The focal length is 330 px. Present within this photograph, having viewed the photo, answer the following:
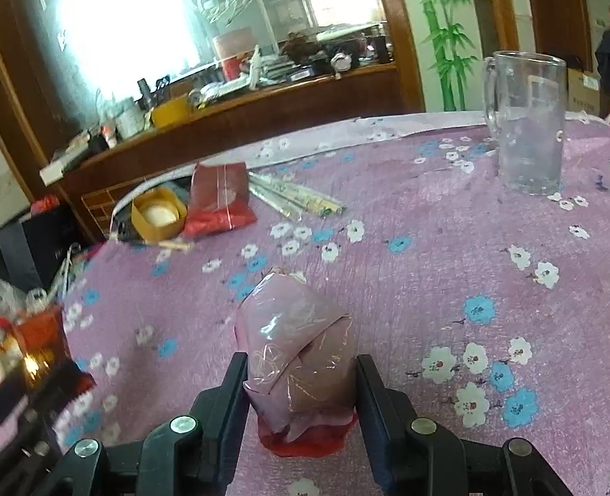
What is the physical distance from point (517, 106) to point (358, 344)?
28.6 centimetres

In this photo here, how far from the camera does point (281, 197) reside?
0.410 m

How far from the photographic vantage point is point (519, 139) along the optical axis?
11.20 inches

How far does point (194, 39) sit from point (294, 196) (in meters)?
0.708

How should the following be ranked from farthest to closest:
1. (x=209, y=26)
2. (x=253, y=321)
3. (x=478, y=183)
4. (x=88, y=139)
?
(x=88, y=139), (x=209, y=26), (x=478, y=183), (x=253, y=321)

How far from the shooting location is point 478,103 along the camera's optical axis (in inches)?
29.37

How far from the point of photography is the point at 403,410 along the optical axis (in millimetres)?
80

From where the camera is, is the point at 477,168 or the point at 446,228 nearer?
the point at 446,228

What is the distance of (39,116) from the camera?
87.4 cm

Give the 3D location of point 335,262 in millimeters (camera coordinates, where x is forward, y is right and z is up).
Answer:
(284, 26, -12)

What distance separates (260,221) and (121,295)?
0.187m

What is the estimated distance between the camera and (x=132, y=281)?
35.7 centimetres

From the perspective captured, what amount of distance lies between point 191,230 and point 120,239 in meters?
0.128

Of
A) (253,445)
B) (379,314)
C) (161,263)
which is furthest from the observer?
(161,263)

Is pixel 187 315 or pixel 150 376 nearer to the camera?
pixel 150 376

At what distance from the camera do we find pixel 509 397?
15.3 centimetres

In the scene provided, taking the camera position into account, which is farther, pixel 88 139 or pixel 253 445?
pixel 88 139

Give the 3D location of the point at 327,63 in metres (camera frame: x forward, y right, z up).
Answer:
(0.614, 0.047, 0.386)

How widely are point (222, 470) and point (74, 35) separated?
1.365m

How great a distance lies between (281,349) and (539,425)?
6.21 inches

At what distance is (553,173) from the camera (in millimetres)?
278

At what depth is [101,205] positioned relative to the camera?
3.221 feet

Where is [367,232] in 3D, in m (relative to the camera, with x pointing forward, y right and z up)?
(0.306, 0.059, 0.015)
